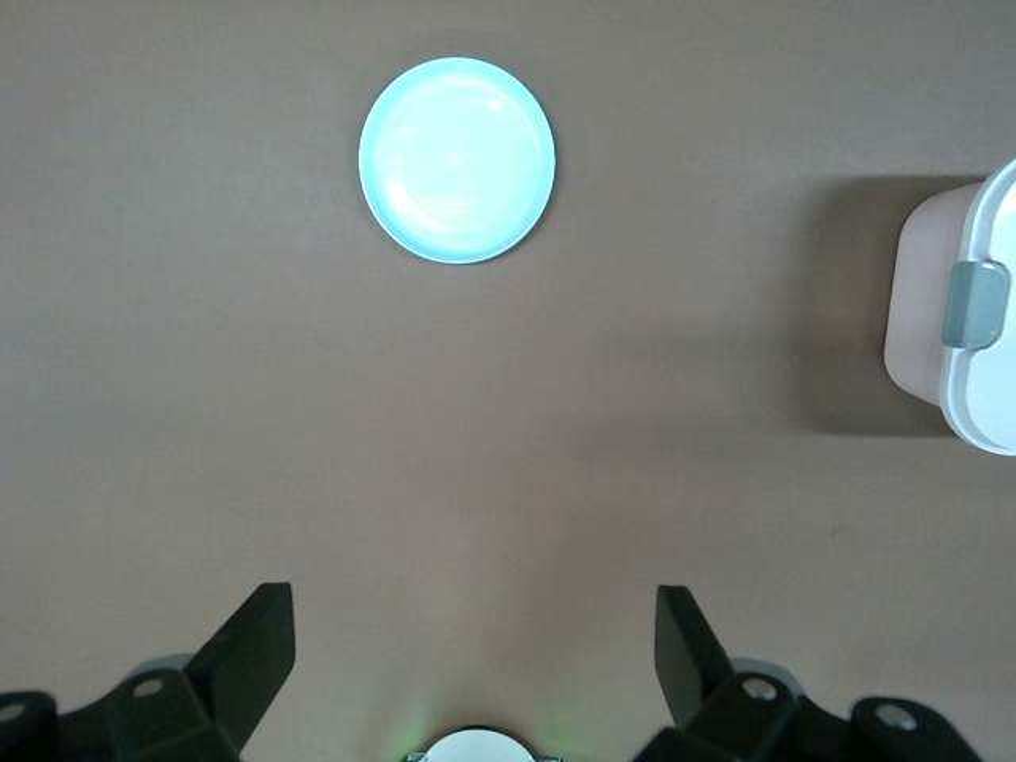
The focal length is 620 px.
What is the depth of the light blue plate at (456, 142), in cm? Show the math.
True size ≈ 18.5 cm
Edges: (457, 57), (457, 262)
Size in pixels = 262 - 57 = 205 px
Distance = focal length × true size / size in pixels = 620 × 18.5 / 205 = 56.0 cm
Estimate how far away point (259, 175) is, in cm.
60.0
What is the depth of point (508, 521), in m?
0.67
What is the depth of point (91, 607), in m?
0.70
